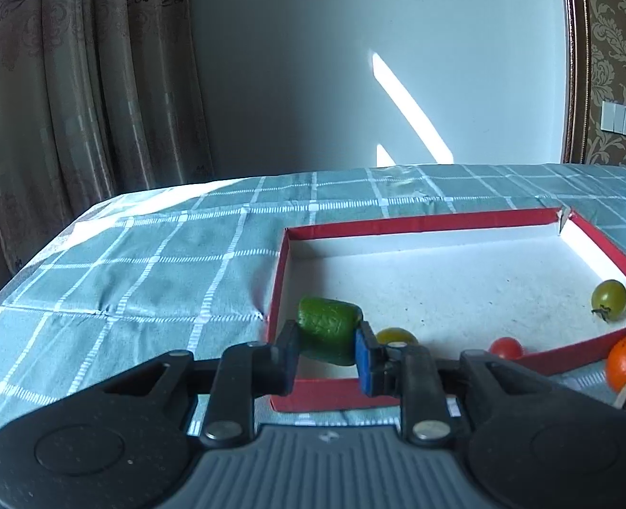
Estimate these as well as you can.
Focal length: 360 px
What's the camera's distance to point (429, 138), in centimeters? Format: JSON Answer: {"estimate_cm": 104.0}
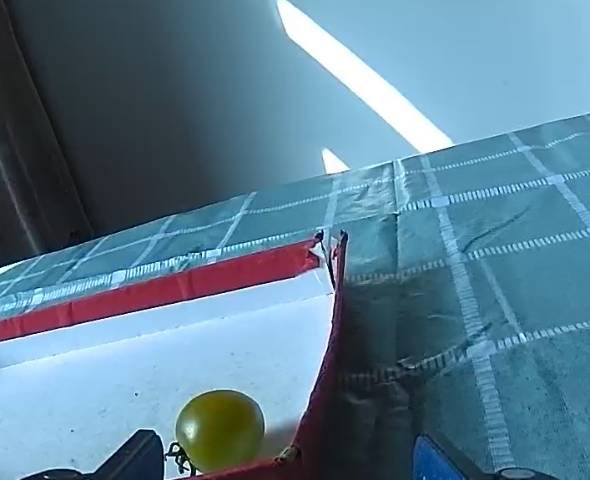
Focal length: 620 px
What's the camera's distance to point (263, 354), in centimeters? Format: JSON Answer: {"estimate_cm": 32.5}
